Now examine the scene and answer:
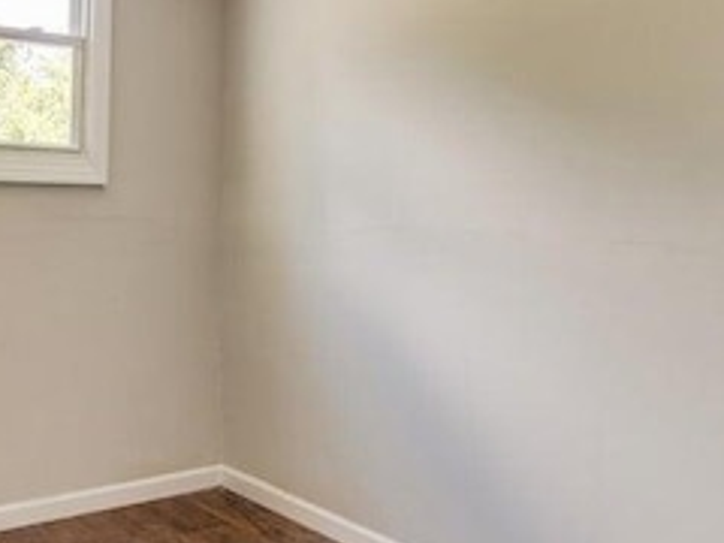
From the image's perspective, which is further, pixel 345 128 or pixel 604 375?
pixel 345 128

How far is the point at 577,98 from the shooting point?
94.7 inches

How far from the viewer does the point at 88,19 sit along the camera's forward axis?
11.2 ft

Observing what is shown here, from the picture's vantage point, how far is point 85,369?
11.4 feet

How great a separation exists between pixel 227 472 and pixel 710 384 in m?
2.26

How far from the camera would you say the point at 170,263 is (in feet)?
12.1

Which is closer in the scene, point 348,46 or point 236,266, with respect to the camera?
point 348,46

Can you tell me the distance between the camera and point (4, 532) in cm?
323

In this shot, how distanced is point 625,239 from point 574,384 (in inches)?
16.4

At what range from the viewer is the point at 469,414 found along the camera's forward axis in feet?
9.05

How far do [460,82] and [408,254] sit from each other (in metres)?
0.58

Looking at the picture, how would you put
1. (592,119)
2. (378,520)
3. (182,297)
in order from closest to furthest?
(592,119) < (378,520) < (182,297)

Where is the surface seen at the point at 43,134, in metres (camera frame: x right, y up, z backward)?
(-1.26, 0.54, -3.35)

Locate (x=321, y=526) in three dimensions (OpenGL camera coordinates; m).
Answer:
(-0.17, -0.95, -3.36)

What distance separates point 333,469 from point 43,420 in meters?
1.14

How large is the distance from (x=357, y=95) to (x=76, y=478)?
1858mm

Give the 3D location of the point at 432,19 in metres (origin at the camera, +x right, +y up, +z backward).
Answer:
(0.21, 0.80, -2.82)

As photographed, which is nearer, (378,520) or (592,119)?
(592,119)

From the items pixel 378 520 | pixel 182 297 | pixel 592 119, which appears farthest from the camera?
pixel 182 297

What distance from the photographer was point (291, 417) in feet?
11.5

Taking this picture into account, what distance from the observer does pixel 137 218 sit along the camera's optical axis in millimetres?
3583

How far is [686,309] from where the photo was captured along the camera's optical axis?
2.20 meters

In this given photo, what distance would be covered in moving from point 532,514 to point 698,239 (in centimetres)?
92
